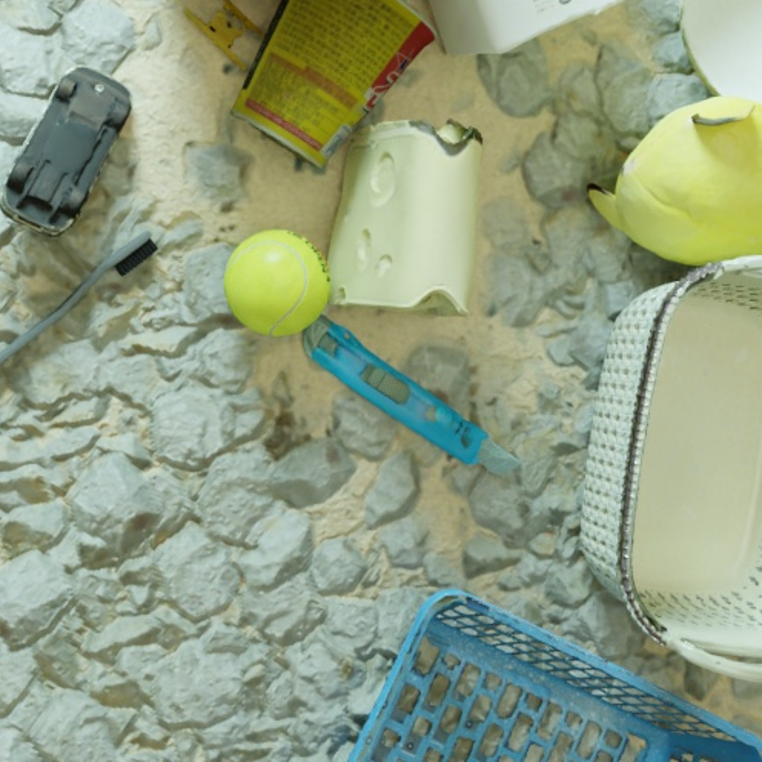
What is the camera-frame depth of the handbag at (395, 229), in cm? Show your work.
Edge pixels: (404, 120), (404, 310)
True size across the line of sight ≈ 11.7 cm
Size in pixels = 310 − 120 = 190 px
Focal length ≈ 1410 px
Depth = focal length × true size / size in pixels = 1410 × 11.7 / 190 = 86.8 cm
